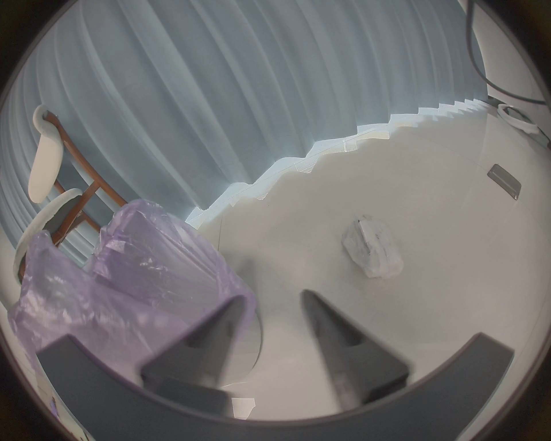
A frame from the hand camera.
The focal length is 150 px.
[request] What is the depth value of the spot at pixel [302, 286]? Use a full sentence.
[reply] The spot at pixel [302, 286] has a depth from the camera of 23.6 centimeters.
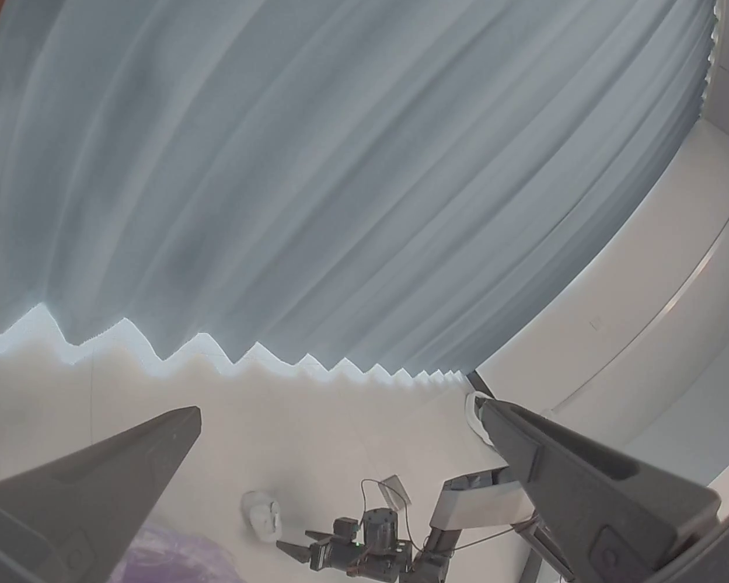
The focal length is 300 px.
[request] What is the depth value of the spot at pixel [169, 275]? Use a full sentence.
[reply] The spot at pixel [169, 275] has a depth from the camera of 51.9 centimeters.
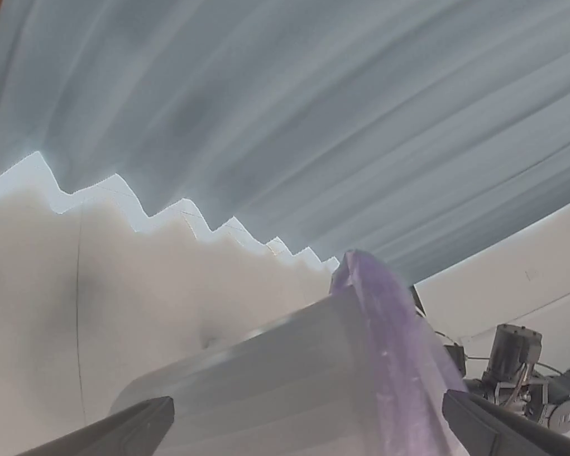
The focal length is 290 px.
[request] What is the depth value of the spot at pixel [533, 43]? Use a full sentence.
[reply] The spot at pixel [533, 43] has a depth from the camera of 46.1 centimeters.
